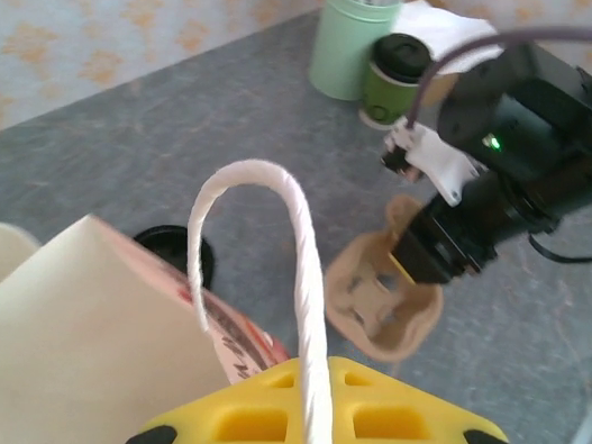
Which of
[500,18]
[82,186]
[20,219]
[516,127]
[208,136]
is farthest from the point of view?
[500,18]

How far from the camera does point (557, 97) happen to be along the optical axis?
0.232 metres

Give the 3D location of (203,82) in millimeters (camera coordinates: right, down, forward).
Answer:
(-137, -207, 658)

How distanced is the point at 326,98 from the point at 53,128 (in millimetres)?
381

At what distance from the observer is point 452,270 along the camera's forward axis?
1.181 feet

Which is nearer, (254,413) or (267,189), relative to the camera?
(254,413)

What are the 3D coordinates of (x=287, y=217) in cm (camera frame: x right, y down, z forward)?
(-1.1, -0.6, 54.7)

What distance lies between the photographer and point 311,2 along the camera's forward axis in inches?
31.45

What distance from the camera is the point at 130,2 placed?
0.556m

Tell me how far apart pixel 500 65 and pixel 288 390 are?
239 mm

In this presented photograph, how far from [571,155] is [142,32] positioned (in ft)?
1.798

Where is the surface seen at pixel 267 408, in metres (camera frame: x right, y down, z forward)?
(-0.005, 0.030, 0.072)

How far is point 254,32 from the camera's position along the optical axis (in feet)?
2.447

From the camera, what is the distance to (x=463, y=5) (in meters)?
0.843

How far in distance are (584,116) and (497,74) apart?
0.176 ft

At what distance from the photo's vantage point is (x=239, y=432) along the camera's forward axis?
0.243ft

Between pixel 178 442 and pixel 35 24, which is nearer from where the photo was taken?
pixel 178 442

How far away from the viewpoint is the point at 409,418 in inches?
2.78

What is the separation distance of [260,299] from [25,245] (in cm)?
23.8

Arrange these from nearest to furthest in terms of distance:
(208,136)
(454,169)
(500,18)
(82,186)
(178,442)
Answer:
(178,442)
(454,169)
(82,186)
(208,136)
(500,18)

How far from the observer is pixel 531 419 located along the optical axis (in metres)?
0.453

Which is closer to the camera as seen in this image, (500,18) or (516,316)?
(516,316)

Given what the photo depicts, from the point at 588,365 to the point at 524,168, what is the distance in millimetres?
365
